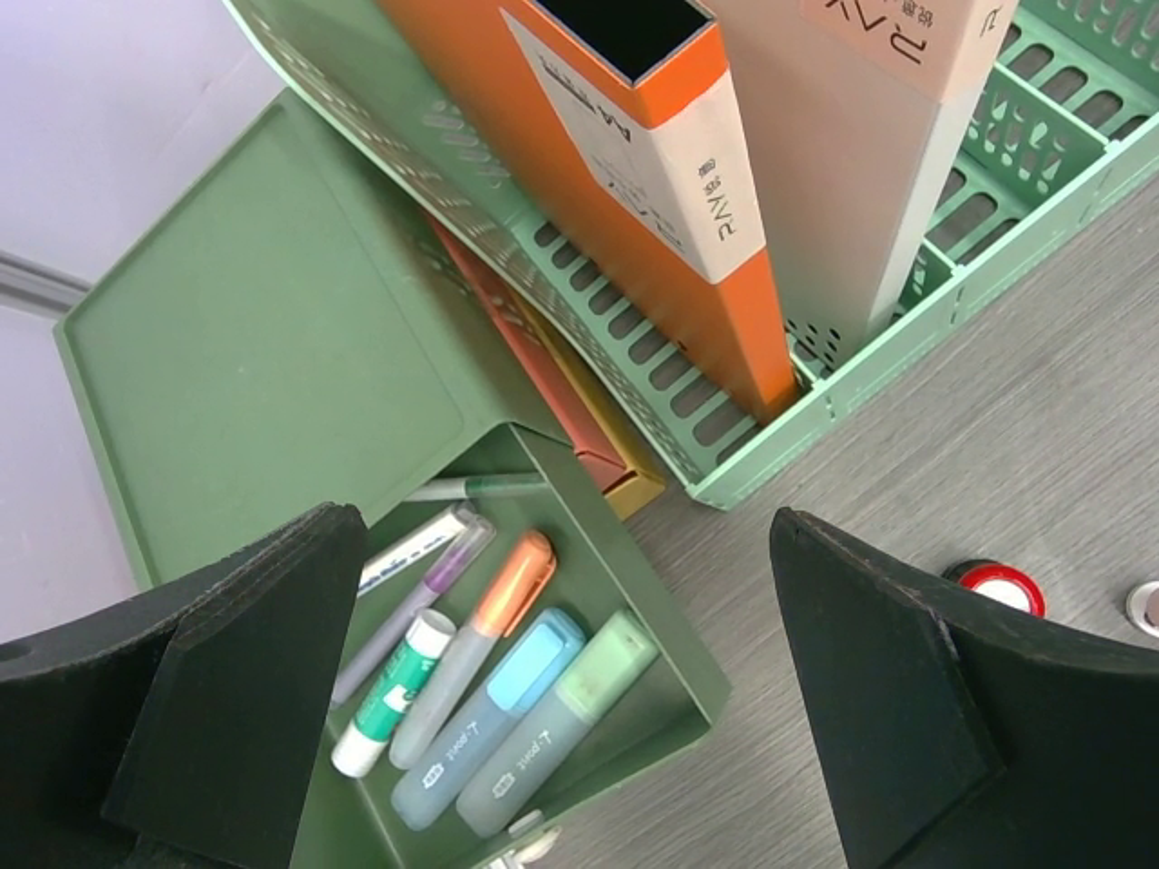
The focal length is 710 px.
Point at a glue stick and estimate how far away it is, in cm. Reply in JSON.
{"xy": [402, 687], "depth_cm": 31.2}
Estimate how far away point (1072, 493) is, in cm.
36.6
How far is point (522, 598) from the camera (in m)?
0.299
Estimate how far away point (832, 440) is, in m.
0.418
